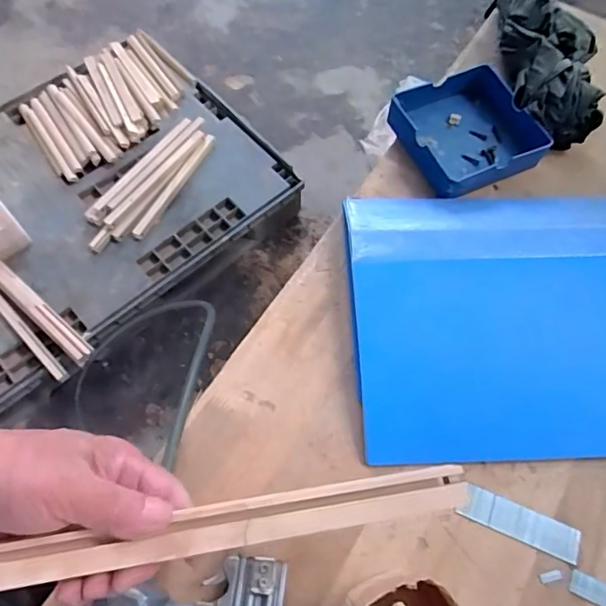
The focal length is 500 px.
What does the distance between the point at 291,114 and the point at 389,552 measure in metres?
1.518

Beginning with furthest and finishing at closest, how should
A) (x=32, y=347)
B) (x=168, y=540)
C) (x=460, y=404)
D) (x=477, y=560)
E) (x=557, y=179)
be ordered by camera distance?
(x=32, y=347) > (x=557, y=179) > (x=460, y=404) > (x=477, y=560) > (x=168, y=540)

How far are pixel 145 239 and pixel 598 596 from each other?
3.809 ft

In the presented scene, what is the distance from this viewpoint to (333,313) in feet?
1.688

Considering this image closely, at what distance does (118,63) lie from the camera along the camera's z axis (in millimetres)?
1455

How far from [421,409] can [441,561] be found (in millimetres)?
128

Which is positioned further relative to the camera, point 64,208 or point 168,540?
point 64,208

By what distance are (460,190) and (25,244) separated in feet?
3.526

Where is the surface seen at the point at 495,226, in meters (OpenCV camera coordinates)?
(0.204, -0.081, 0.526)

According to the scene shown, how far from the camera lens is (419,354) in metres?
0.487

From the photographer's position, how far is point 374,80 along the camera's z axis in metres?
1.689

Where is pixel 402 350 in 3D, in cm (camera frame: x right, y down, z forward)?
(9.8, 4.7, 48.7)

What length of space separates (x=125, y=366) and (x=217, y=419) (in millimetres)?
887

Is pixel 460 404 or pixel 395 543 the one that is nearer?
pixel 395 543

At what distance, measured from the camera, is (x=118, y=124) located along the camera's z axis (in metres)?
1.390

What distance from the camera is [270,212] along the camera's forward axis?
1.342m

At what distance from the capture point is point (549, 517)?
0.436 metres

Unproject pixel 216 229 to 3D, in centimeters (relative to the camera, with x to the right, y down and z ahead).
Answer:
(-22.8, -19.3, 130.6)

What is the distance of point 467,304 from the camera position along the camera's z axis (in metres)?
0.498

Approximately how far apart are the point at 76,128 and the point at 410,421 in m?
1.296

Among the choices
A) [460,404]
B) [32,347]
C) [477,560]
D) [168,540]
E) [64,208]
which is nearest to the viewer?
[168,540]

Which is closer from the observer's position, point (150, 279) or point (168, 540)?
point (168, 540)

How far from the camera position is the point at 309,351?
49.9 cm
